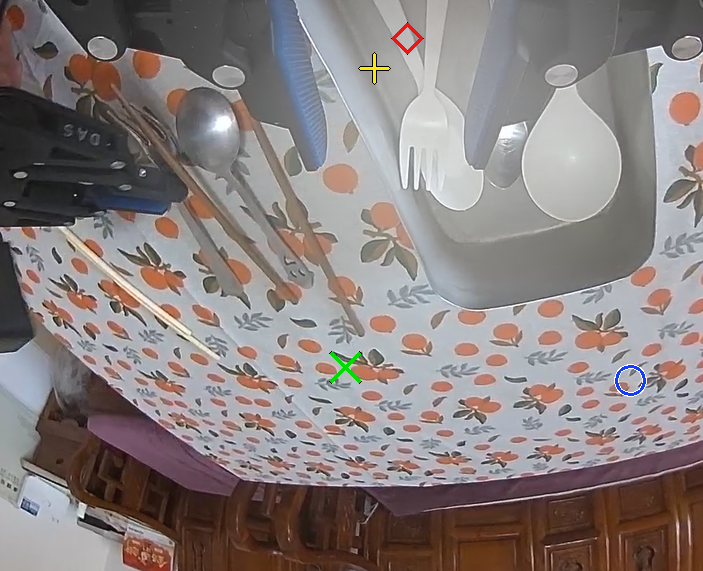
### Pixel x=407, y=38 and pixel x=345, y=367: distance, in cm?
29.7

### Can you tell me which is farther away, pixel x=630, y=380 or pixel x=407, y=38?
pixel x=630, y=380

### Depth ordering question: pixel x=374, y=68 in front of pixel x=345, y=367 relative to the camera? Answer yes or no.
yes

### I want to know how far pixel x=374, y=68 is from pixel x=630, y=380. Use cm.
38.4

